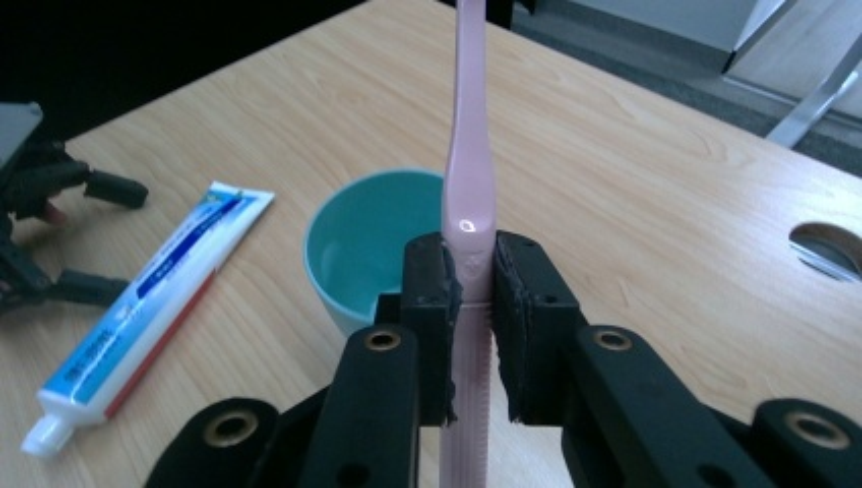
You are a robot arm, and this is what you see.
Starting from the centre of the picture, which direction leads toward the tube, left or right? left
Would cropping away the left half of this picture keep the tube in view? no
